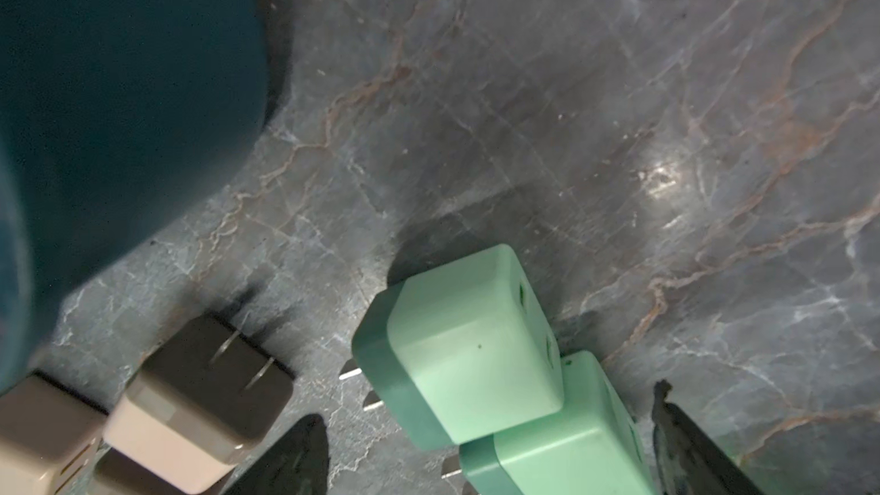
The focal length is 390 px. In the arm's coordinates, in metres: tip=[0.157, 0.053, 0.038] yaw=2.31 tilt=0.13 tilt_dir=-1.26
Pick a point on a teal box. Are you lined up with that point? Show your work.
Teal box: pixel (558, 474)
Where the gripper would land: (492, 423)
Offset right in the image ≈ 0.018 m
Offset up in the image ≈ -0.017 m
Image right, in the arm's axes = (cos(yaw), sin(yaw)) = (cos(2.31), sin(2.31)) = (-0.674, 0.739)
Image up, in the arm's axes = (-sin(yaw), cos(yaw)) = (-0.739, -0.674)
Move = offset right × image right + offset up × image up = 0.018 × (-0.674, 0.739) + (-0.017) × (-0.739, -0.674) = (0.000, 0.025) m
Target = tip + move = (0.157, 0.053) + (0.000, 0.025) = (0.157, 0.078) m
Length of the move = √(0.000² + 0.025²) = 0.025 m
Lined up (within 0.02 m)? 0.025 ≥ 0.02, so no
